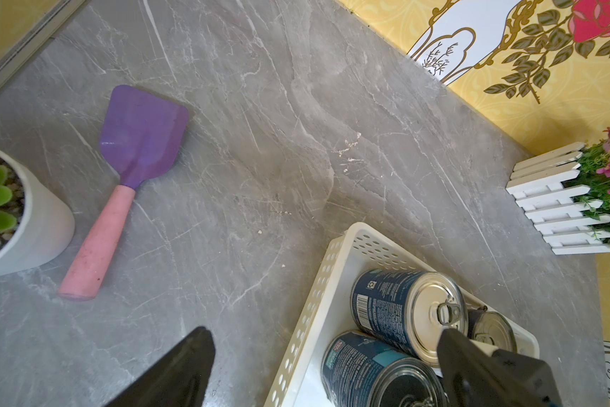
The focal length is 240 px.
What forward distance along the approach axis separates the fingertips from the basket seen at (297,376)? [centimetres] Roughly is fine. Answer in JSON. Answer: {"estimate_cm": 6}
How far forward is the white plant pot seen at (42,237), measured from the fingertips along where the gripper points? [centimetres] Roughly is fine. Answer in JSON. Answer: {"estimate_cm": 9}
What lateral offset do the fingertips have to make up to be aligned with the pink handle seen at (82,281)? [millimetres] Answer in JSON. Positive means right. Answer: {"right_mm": -204}
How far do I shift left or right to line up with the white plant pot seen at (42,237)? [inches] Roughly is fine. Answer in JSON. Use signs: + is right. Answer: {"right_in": -8}
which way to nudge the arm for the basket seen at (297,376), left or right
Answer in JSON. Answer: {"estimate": "left"}
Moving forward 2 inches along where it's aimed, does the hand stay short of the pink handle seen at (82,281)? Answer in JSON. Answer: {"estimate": true}
